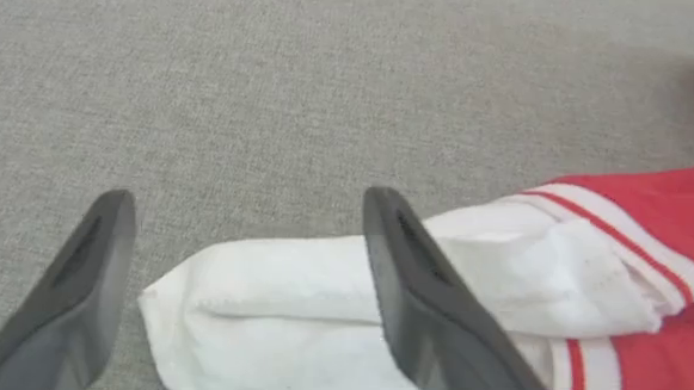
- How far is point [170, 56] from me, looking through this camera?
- 24 centimeters.
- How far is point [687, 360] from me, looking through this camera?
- 17 centimeters.
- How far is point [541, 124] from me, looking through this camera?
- 25 centimeters.
